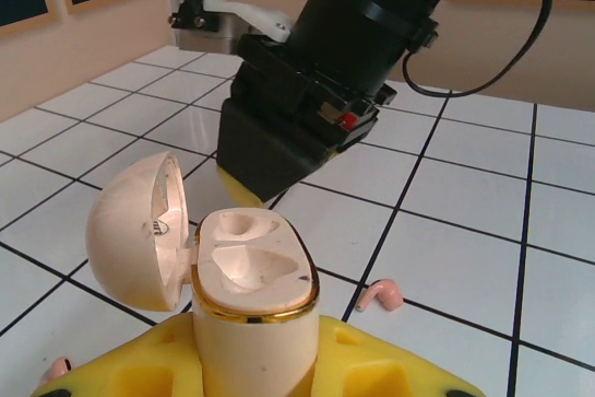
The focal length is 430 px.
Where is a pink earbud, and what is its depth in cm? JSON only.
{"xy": [384, 288], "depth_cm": 29.4}
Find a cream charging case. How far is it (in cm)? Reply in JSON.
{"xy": [249, 270], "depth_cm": 8.4}
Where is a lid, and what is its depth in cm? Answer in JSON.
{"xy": [138, 222], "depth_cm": 6.6}
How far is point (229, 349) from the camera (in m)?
0.067
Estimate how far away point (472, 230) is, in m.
0.357
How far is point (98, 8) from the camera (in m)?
0.655
